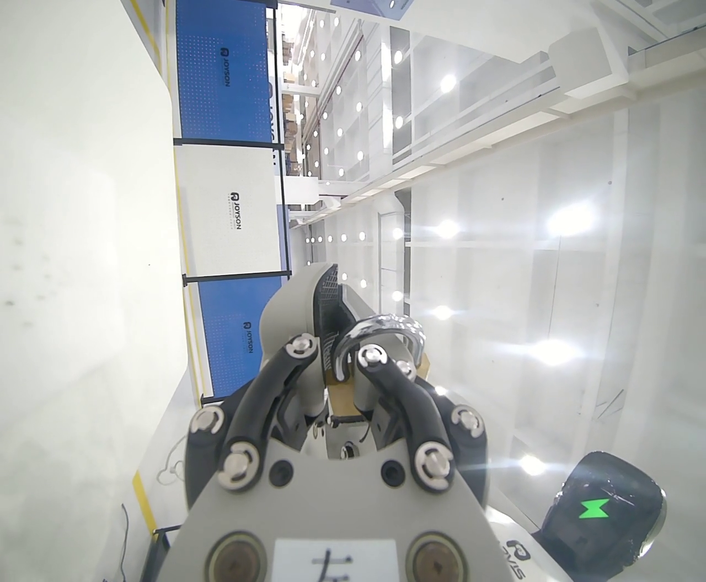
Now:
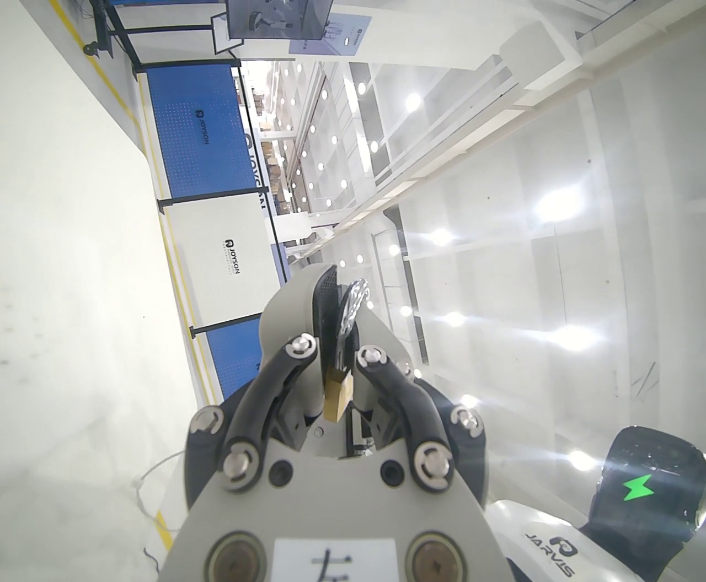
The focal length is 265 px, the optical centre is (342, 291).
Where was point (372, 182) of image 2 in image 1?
[389, 159]
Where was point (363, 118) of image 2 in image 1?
[393, 89]
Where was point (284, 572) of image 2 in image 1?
on the gripper
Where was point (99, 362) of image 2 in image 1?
[102, 309]
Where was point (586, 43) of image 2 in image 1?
[636, 61]
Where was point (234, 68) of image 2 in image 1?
[269, 9]
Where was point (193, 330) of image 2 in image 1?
[185, 279]
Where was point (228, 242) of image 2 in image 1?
[234, 195]
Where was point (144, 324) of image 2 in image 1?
[147, 273]
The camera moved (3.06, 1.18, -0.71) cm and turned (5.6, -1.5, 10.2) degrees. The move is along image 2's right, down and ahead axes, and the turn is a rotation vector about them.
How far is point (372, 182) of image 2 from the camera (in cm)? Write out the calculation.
In image 1: (389, 159)
Lens distortion: small
With the camera's turn undone = (389, 159) rotated by (-5.6, 1.5, -10.2) degrees = (373, 183)
Shift in x = 373 − 372 = 1 px, too small to triangulate
Depth by eye ≈ 595.5 cm
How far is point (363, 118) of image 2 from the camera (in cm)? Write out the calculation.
In image 1: (393, 89)
Lens distortion: too large to triangulate
Depth by eye ≈ 589.3 cm
